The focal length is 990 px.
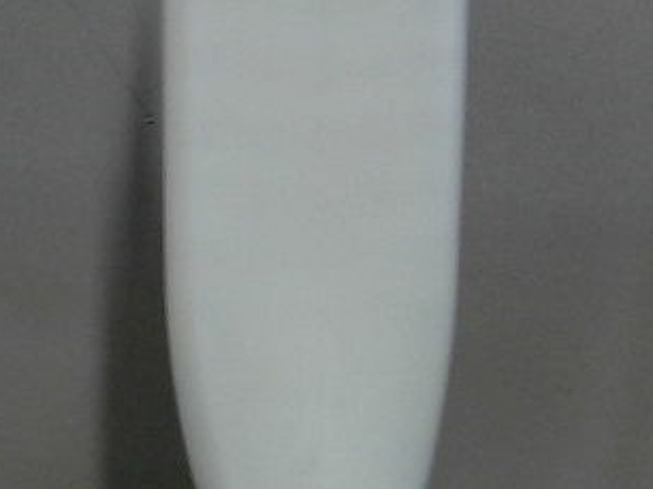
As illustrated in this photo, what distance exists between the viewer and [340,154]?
10.9 centimetres

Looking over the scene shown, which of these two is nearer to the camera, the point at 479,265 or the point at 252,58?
the point at 252,58

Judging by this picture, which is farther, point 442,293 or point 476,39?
point 476,39

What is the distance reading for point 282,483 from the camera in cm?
11.2

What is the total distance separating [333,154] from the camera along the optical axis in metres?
0.109

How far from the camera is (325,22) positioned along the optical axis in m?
0.107

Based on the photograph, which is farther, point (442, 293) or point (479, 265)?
point (479, 265)

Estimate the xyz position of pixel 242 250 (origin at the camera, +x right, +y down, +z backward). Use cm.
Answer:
(-0.9, 0.1, -10.9)

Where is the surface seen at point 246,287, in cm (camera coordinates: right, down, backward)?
(-0.9, 0.5, -11.0)

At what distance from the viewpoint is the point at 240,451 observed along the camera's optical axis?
0.112 meters

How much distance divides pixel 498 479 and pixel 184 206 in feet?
0.632

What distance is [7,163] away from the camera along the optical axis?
0.880ft

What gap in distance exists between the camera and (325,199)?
11.0cm

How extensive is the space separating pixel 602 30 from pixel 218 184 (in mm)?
194

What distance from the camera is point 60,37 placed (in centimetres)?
26.7

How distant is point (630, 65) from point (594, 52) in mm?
10

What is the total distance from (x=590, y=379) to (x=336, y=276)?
0.607 feet

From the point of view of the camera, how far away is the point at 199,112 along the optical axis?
0.354 feet

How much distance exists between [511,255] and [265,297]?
176 mm

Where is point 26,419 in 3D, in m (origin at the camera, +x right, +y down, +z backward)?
(-0.084, 0.049, -0.271)

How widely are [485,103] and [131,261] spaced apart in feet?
0.349
